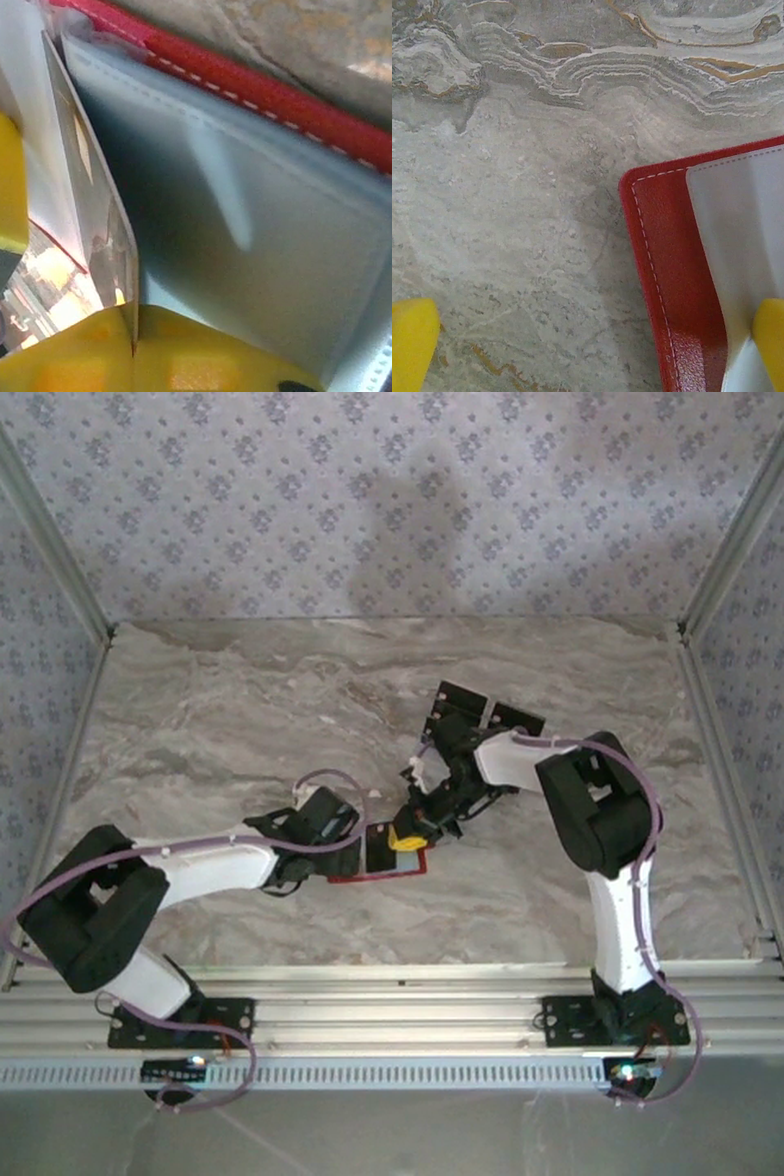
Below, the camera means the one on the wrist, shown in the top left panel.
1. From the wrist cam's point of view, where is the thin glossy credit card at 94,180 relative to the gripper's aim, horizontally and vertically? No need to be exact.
0 inches left and 1 inch up.
